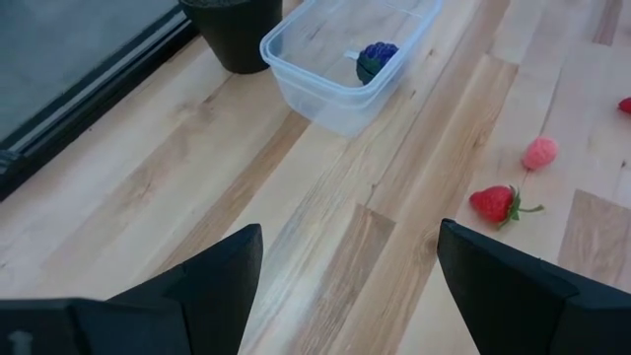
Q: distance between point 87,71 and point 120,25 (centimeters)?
40.7 cm.
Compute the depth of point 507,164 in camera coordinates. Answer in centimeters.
31.6 cm.
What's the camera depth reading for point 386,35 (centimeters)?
42.4 cm.
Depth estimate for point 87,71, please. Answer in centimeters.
173.5 cm.
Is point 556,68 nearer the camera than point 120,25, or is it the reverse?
Point 556,68.
